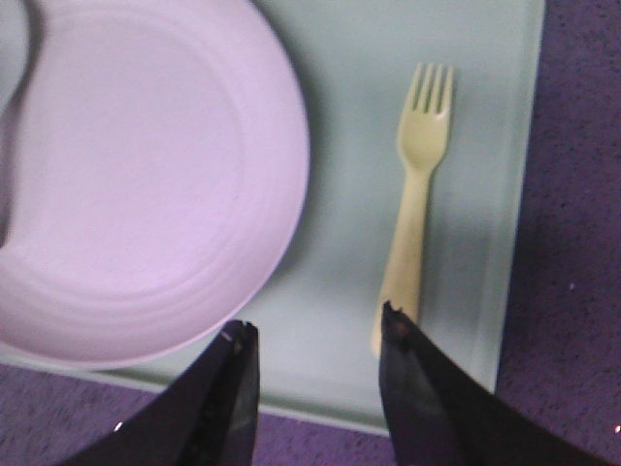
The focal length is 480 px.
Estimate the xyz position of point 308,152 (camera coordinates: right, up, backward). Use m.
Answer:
(0.000, 0.034, -0.234)

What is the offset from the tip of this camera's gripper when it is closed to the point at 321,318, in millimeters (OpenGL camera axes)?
(5, -21, -143)

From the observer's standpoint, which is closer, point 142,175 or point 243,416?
point 243,416

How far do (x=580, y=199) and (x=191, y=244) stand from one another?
20.9 centimetres

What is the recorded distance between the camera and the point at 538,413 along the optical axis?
0.831ft

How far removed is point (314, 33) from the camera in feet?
0.858

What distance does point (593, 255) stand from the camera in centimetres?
25.4

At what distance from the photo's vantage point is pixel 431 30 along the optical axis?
25.9cm

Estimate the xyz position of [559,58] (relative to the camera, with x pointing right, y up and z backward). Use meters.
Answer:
(0.135, 0.087, -0.258)

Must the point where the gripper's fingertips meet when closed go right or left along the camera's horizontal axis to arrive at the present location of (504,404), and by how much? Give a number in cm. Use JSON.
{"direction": "right", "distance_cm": 2.8}

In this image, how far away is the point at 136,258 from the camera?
0.263m

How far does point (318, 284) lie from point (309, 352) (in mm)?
37

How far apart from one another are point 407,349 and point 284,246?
0.462 ft

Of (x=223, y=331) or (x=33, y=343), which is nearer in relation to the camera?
(x=223, y=331)

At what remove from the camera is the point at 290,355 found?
26.0cm

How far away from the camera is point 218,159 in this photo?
261 millimetres

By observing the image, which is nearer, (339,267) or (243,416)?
(243,416)

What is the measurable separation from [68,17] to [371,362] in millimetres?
250

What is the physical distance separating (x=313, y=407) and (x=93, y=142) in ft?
0.618

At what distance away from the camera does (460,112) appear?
25.8 centimetres

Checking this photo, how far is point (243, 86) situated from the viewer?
25.7 centimetres

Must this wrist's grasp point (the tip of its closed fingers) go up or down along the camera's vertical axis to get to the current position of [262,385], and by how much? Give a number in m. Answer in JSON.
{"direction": "down", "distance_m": 0.056}

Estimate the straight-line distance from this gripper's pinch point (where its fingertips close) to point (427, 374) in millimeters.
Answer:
37

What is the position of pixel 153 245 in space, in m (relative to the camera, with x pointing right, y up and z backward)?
(-0.084, -0.013, -0.262)

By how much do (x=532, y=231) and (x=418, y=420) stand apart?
0.202 meters
